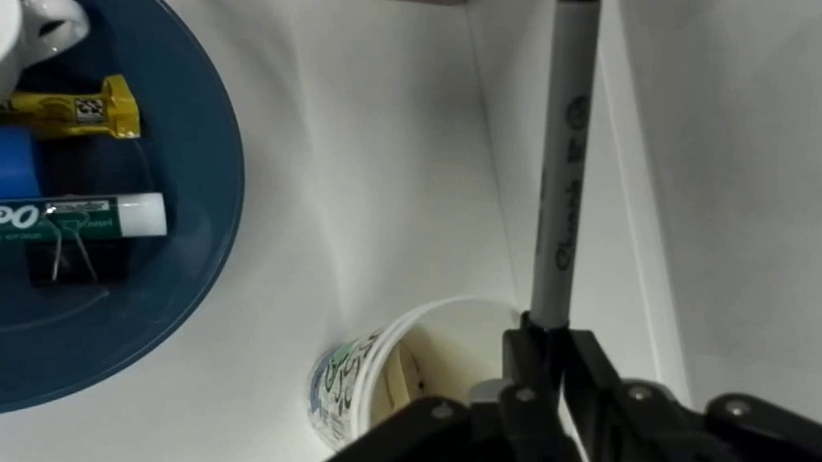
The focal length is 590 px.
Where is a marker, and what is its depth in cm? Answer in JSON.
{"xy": [563, 178], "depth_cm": 14.9}
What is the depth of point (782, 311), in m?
0.253
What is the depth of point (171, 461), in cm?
26.8
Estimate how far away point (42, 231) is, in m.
0.227
